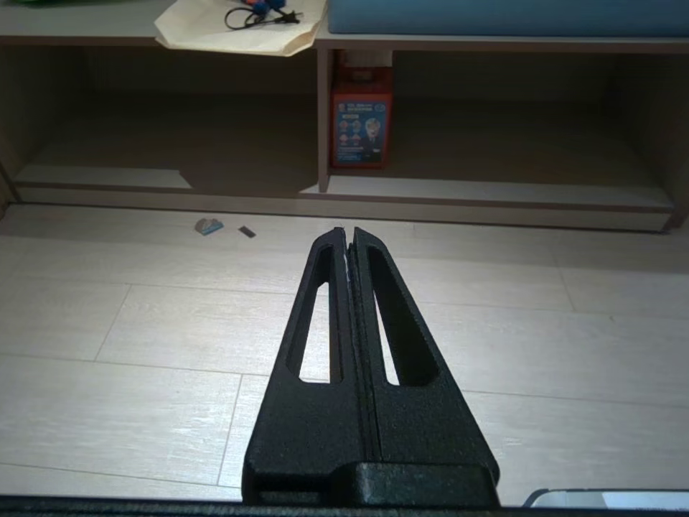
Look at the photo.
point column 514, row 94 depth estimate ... 1424 mm
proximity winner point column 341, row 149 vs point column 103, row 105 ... point column 341, row 149
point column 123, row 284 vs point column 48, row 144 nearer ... point column 123, row 284
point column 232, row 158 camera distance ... 1186 mm
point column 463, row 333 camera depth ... 918 mm
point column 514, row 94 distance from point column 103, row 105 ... 1237 mm
